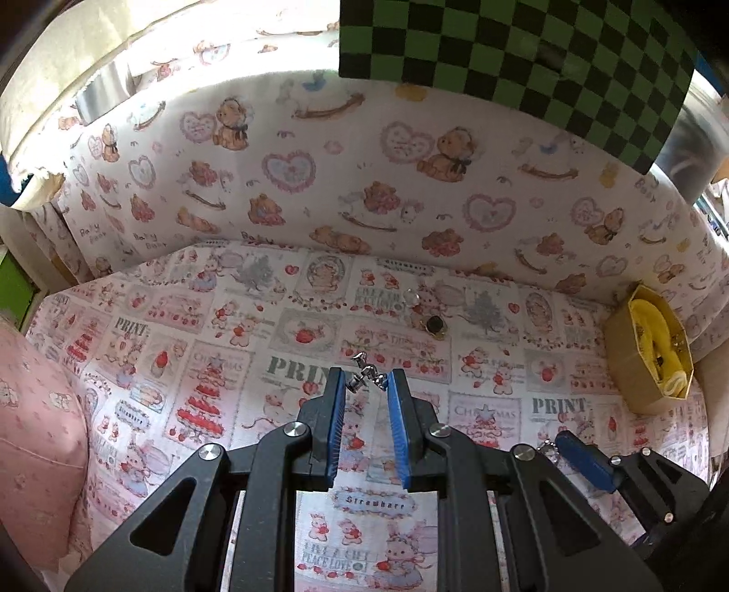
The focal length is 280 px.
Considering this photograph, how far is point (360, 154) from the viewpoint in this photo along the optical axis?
142mm

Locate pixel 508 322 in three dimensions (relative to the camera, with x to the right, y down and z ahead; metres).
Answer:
(0.109, 0.014, 0.189)

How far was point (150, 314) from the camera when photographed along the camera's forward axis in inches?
7.25

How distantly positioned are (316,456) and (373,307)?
4.93 inches

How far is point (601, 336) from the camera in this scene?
187 mm

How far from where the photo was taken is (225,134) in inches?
5.33

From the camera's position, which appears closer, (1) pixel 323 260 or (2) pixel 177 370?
(2) pixel 177 370

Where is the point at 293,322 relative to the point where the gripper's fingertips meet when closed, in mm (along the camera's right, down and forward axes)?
(-45, -23, 48)

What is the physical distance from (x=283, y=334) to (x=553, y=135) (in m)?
0.20

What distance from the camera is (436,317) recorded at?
18.4 centimetres

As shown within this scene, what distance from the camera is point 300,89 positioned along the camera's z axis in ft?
0.36

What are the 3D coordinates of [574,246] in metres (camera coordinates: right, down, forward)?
(0.160, -0.044, 0.163)

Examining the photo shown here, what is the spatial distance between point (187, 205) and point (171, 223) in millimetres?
35

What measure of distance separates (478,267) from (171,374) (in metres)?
0.24

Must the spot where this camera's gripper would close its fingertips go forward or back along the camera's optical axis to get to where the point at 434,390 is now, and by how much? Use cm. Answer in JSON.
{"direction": "forward", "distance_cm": 2.8}

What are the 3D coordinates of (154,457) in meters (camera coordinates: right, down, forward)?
(-0.133, 0.099, 0.121)

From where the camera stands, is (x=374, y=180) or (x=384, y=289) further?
(x=384, y=289)

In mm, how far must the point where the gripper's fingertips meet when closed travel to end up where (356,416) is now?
32

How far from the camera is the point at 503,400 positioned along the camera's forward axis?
157mm

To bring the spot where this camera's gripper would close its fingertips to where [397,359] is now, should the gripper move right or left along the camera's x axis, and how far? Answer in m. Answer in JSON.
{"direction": "right", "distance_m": 0.022}

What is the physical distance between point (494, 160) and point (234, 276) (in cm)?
19.5

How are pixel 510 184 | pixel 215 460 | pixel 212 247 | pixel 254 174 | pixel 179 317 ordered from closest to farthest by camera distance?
pixel 215 460
pixel 510 184
pixel 254 174
pixel 179 317
pixel 212 247

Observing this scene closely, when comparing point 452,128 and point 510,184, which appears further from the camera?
point 510,184

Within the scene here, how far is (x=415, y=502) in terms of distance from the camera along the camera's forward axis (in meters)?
0.12

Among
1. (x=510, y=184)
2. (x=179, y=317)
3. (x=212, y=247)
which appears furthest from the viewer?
(x=212, y=247)

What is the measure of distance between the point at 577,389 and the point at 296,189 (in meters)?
0.25

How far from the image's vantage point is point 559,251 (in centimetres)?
17.2
